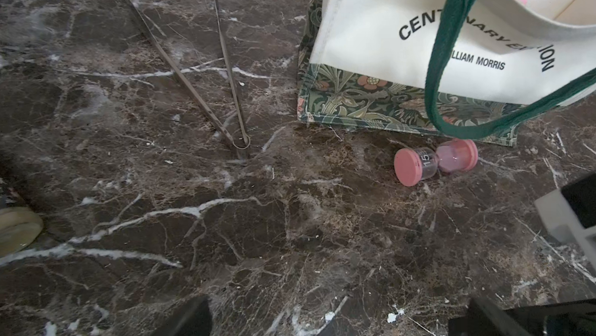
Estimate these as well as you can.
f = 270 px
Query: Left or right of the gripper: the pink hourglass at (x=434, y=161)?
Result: Right
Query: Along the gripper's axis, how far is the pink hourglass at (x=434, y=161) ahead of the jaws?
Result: 22.1 cm
